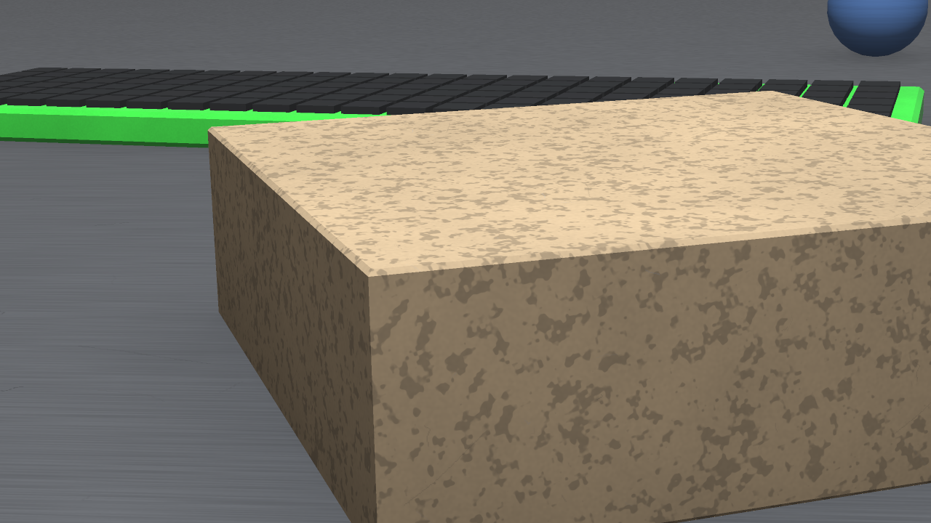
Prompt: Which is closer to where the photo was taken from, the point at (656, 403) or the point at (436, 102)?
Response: The point at (656, 403), it seems.

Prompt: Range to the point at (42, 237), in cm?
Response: 44.3 cm from the camera.

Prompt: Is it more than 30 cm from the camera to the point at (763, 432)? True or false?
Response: False

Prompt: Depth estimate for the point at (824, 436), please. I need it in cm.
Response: Roughly 23.6 cm from the viewpoint.

